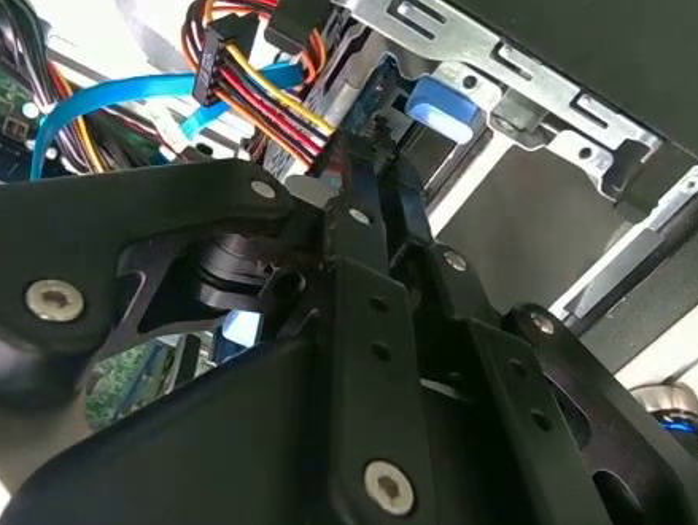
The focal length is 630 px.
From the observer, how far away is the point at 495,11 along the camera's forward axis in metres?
0.121

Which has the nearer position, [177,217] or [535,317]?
[177,217]

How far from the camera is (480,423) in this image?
0.089 metres

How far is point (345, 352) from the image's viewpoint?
0.079 meters

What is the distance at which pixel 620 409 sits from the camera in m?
0.104

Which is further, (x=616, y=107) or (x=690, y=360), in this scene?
(x=690, y=360)

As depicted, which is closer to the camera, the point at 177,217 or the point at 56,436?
the point at 56,436

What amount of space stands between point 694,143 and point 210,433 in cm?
12.2

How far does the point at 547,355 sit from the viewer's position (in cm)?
11.1

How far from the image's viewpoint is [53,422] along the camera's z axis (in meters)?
0.068

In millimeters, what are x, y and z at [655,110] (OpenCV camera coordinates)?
(65, -32, 134)

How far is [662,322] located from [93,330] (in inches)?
5.90

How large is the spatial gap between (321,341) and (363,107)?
0.289ft

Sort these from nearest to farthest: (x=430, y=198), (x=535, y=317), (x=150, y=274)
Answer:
(x=150, y=274) < (x=535, y=317) < (x=430, y=198)

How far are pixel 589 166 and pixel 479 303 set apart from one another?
0.064 m

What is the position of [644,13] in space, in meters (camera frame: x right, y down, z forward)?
(0.058, -0.049, 0.121)

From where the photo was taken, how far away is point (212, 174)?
106mm

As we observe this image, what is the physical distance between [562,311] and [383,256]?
0.086 m

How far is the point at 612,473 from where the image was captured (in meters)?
0.102

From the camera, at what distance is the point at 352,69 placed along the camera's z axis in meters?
0.162

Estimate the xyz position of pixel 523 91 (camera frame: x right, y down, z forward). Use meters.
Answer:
(0.038, -0.037, 0.137)

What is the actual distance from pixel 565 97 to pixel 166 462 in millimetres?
113

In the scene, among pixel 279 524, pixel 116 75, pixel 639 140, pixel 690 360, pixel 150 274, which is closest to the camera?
pixel 279 524
